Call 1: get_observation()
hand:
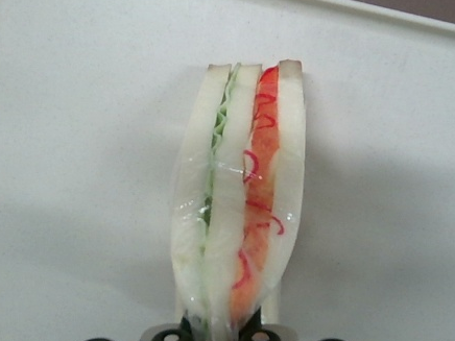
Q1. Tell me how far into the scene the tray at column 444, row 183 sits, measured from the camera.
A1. about 8.3 inches

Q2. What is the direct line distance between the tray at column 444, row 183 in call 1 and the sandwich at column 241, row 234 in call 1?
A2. about 5.2 inches

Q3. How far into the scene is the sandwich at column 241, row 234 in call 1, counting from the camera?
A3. about 5.8 inches

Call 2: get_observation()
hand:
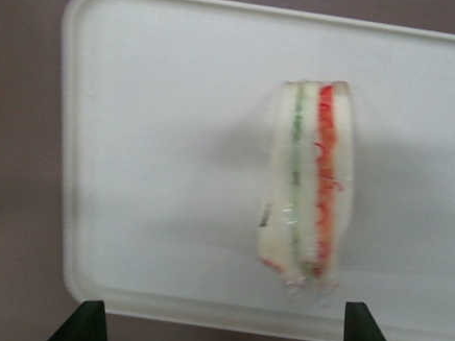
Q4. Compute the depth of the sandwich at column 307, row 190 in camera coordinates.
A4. about 9.9 inches

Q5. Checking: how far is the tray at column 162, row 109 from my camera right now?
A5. about 12.5 inches

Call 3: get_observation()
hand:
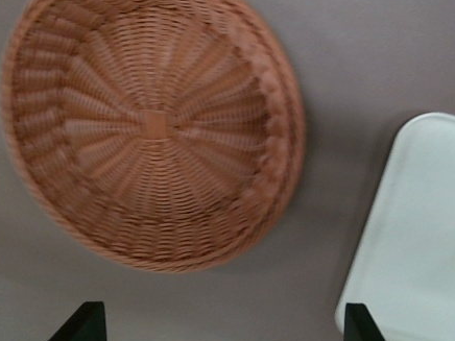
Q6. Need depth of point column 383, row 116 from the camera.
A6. about 14.8 inches

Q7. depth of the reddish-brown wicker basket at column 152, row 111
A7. about 16.3 inches

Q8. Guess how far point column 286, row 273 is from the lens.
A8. about 17.8 inches

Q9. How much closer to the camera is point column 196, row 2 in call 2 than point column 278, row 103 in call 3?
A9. 2.2 inches

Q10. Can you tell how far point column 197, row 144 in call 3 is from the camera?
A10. about 16.3 inches

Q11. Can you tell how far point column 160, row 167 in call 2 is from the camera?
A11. about 13.0 inches

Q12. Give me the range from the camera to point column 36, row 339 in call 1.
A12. about 10.5 inches

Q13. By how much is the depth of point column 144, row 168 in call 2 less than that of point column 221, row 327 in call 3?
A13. 6.4 inches

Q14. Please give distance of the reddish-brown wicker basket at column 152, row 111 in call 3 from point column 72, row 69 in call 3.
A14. about 3.6 inches

